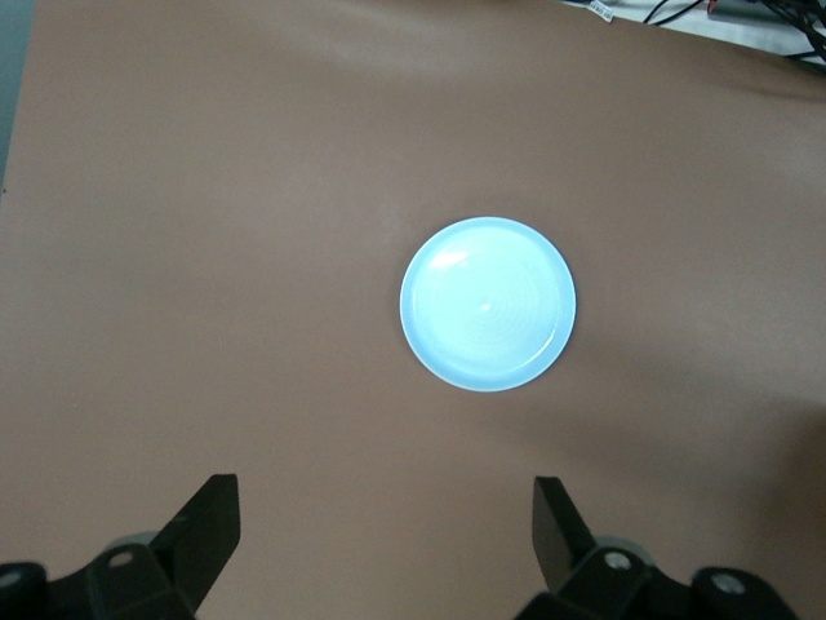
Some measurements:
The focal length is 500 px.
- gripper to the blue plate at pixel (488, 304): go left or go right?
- Right
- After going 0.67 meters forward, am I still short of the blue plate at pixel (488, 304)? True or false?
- False
